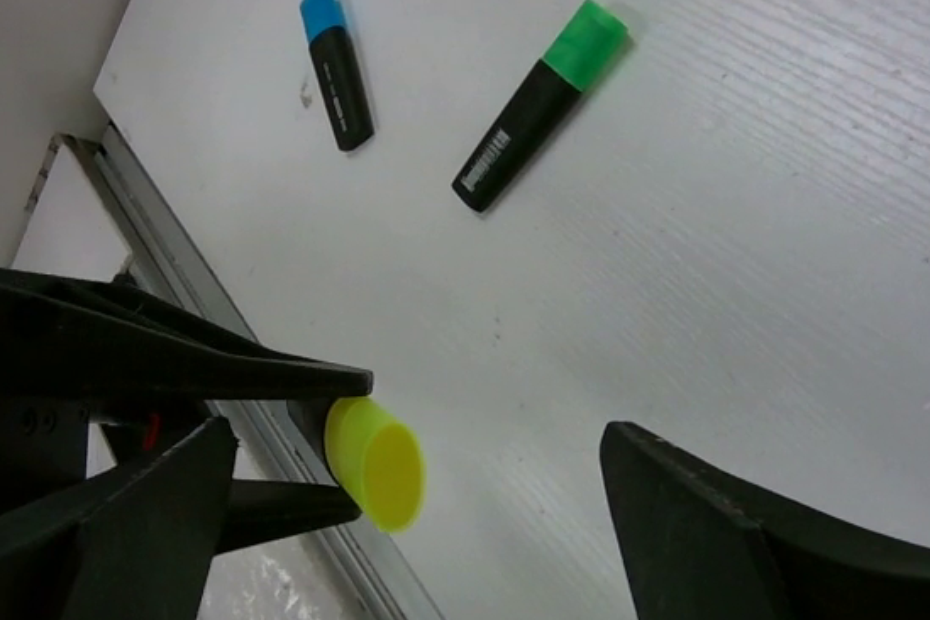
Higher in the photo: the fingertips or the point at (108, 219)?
the point at (108, 219)
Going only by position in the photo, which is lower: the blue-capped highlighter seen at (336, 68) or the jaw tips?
the jaw tips
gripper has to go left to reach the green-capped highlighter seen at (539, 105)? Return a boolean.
false
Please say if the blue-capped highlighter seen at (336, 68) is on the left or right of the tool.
left
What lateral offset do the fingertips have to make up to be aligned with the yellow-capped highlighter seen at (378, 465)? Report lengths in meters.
0.008 m to the left
